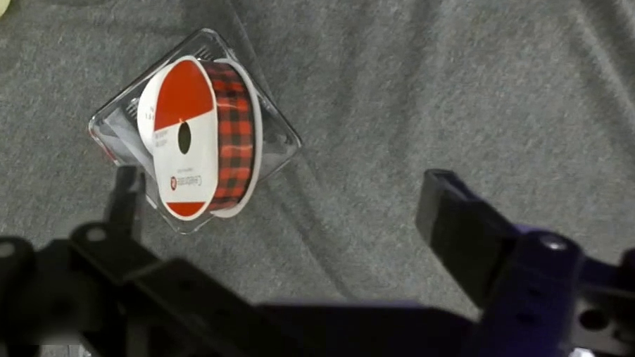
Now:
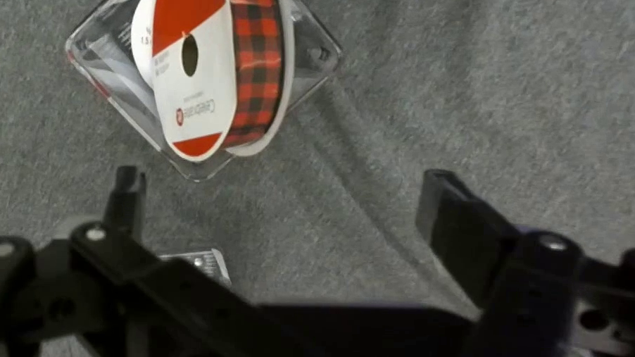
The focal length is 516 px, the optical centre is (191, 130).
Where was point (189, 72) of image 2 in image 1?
[183, 150]
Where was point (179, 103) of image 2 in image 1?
[174, 172]
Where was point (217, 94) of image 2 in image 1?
[203, 172]
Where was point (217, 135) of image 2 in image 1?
[202, 203]
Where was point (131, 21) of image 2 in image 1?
[138, 99]
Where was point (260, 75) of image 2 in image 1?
[236, 162]
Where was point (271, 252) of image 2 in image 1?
[241, 293]
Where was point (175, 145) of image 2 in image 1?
[168, 205]
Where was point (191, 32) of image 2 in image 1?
[186, 121]
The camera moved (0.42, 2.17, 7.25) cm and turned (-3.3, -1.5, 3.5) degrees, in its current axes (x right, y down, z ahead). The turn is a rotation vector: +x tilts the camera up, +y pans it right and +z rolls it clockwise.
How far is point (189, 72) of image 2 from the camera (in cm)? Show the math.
In image 1: (183, 150)
Lens distortion: small
Without the rotation = (183, 150) rotated by (3.3, 1.5, -3.5) degrees = (197, 120)
Shift in y = 120 - 72 = 48 px
Pixels from centre = 120 - 130 = -10 px
Depth = (focal length × move down - pixels from centre × move ahead) / shift = (516 × 2.17 - (-10) × 7.25) / 48 = (1119.72 - (-72.5)) / 48 = 1192.22 / 48 = 24.8 cm
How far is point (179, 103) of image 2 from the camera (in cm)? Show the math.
In image 1: (174, 172)
Lens distortion: small
Without the rotation = (174, 172) rotated by (3.3, 1.5, -3.5) degrees = (189, 143)
Shift in y = 143 - 103 = 40 px
Pixels from centre = 143 - 130 = 13 px
Depth = (focal length × move down - pixels from centre × move ahead) / shift = (516 × 2.17 - 13 × 7.25) / 40 = (1119.72 - 94.25) / 40 = 1025.47 / 40 = 25.6 cm
